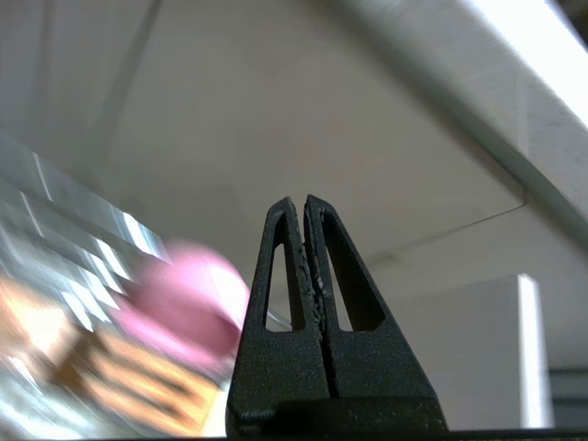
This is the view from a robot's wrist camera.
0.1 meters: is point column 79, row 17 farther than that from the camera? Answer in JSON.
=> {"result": true}
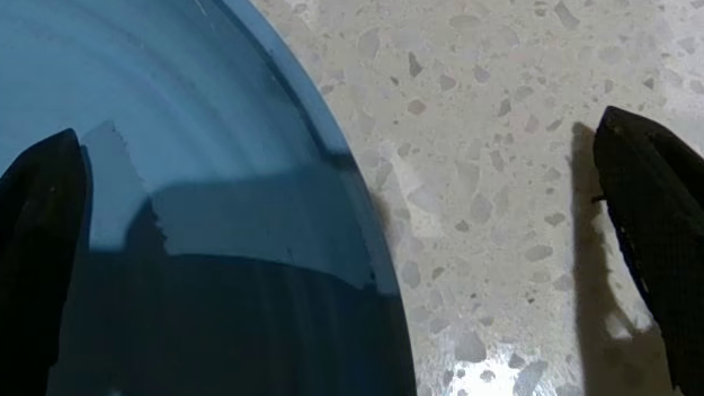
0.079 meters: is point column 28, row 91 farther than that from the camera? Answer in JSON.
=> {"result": true}
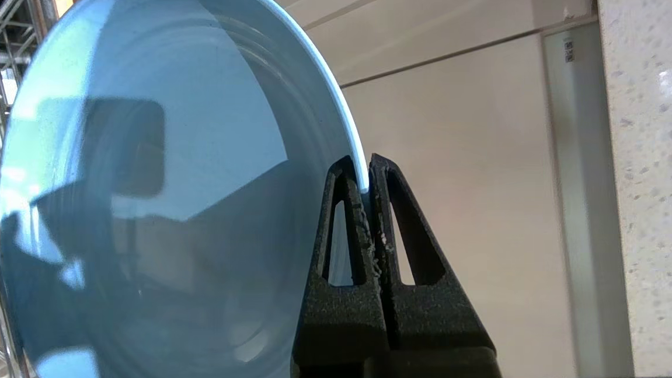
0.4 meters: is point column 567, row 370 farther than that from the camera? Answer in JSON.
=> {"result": false}
